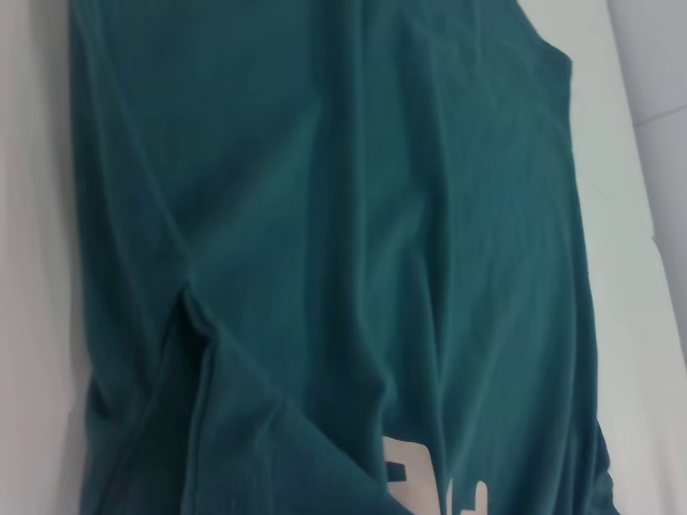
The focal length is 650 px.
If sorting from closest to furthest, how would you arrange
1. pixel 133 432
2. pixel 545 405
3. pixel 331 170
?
pixel 133 432 < pixel 331 170 < pixel 545 405

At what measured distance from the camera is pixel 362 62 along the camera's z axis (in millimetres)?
362

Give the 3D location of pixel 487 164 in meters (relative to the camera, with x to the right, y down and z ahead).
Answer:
(0.107, -0.069, 0.467)

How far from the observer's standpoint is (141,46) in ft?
0.790

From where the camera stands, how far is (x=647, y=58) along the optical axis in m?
0.925

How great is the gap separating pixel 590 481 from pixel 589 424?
0.134 feet

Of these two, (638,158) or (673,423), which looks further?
(638,158)

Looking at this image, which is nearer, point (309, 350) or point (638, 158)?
point (309, 350)

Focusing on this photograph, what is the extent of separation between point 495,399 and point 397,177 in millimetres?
141

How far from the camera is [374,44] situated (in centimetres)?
37.8

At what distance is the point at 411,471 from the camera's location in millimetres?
279

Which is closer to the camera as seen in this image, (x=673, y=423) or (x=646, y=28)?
(x=673, y=423)

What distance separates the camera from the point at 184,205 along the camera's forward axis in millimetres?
235

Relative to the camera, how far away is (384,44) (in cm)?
39.0

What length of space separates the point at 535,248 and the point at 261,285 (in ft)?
0.979

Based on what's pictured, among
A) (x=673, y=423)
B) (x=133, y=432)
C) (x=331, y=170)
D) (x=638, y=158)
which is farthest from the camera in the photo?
(x=638, y=158)

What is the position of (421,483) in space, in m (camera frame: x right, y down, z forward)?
(0.036, 0.094, 0.279)

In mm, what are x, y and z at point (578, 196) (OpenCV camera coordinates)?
(217, -59, 591)

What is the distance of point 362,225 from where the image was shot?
0.298 metres

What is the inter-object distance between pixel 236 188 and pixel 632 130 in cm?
77.8

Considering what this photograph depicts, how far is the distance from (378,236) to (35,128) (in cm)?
17.3

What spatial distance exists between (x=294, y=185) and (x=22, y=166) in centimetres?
12.0

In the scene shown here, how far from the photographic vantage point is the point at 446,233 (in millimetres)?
369
